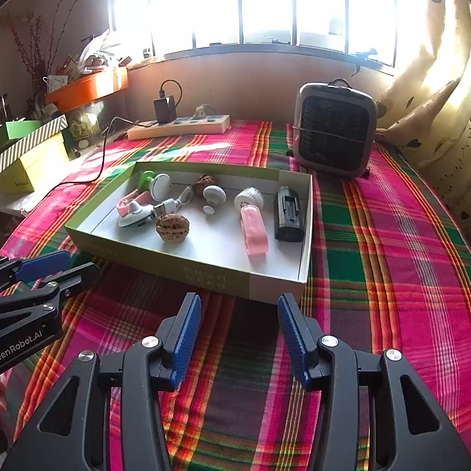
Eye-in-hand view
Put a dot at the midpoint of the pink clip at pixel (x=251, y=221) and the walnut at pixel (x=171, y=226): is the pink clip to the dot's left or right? right
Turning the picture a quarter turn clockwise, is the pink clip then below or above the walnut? below
